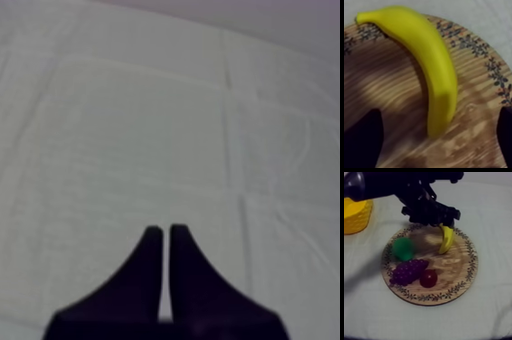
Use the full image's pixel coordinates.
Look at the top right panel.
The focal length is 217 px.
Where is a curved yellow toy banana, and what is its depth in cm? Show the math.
Pixel: (429, 63)
Opposite edges: (384, 7), (453, 116)
Size in the image = √((453 − 384)² + (116 − 7)²) = 129 px
Actual size ≈ 13.6 cm
Distance = focal length × actual size / size in the image = 217 × 13.6 / 129 = 22.9 cm
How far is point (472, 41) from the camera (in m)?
0.26
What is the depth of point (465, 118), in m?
0.26
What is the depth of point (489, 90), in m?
0.26
